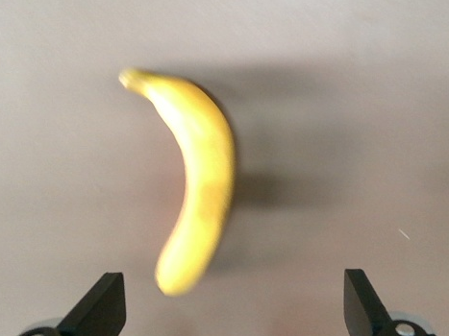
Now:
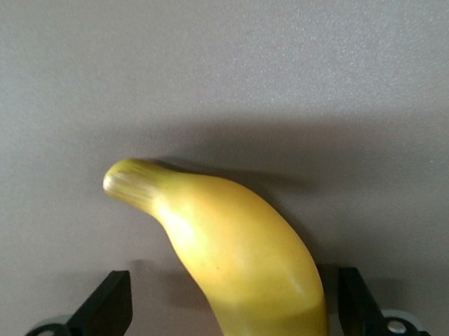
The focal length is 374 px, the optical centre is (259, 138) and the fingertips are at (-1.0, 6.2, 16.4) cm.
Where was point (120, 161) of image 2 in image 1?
[127, 69]
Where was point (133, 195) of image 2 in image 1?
[135, 86]
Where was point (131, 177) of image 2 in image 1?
[134, 77]
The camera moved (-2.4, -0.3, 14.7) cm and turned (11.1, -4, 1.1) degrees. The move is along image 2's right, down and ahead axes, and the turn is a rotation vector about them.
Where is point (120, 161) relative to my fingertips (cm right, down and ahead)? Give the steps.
Match in image 1: (127, 69)
Lens distortion: small
Corrected for the turn = (127, 69) rotated by (-11.1, 4, -1.1) degrees = (157, 145)
Disparity in x = 157 − 120 = 37 px
Pixels from centre = 157 − 259 = -102 px
Depth = (focal length × move right − pixels from centre × move ahead) / disparity = (374 × (-2.4) − (-102) × 14.7) / 37 = (-897.6 − (-1499.4)) / 37 = 601.8 / 37 = 16.3 cm
Right of the camera = (x − centre x) × depth / focal length = (120 − 259) × 16.3 / 374 = -6.1 cm
Down from the camera = (y − centre y) × depth / focal length = (161 − 138) × 16.3 / 374 = 1.0 cm
Offset = (right, down, depth) − fingertips = (-6.1, 1.0, 16.3) − (-1.0, 6.2, 16.4) = (-5.1, -5.2, -0.1) cm
Between the fingers? no
